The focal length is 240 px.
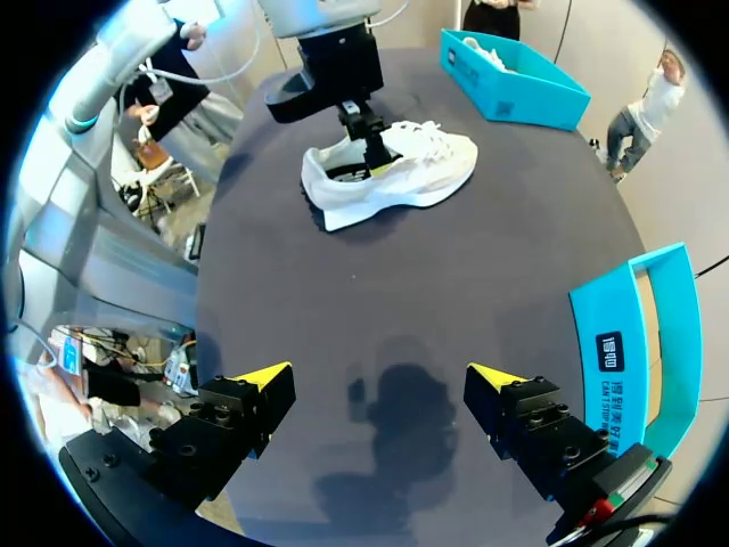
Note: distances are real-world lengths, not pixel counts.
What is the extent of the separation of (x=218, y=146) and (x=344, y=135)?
4.227ft

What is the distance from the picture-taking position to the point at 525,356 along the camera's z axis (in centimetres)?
28.1

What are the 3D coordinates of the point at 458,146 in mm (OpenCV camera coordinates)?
(124, -211, 321)

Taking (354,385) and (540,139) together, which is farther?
(540,139)

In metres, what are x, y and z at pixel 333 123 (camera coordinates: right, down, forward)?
(-0.105, -0.354, 0.451)

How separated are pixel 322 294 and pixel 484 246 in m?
0.249

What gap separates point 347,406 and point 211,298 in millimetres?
303

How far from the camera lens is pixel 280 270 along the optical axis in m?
0.355

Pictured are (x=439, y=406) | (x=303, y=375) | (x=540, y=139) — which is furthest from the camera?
(x=540, y=139)

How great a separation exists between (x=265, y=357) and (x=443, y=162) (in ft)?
1.286

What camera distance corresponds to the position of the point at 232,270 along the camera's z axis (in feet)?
1.201

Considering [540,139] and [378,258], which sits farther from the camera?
[540,139]

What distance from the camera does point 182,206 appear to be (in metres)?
1.512

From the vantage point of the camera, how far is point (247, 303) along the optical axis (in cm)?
34.5

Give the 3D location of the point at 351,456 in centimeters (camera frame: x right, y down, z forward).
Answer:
(-3.9, 24.4, 26.6)

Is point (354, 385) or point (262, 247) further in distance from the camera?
point (262, 247)

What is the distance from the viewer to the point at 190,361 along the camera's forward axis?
760mm

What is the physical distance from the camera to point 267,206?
1.302 feet

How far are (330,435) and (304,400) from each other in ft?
0.205

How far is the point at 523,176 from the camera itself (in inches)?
14.40

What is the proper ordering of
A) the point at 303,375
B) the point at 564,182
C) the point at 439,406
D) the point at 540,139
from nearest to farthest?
the point at 439,406
the point at 303,375
the point at 564,182
the point at 540,139

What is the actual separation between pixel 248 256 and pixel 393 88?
1.790 ft

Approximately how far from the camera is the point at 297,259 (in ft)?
1.172
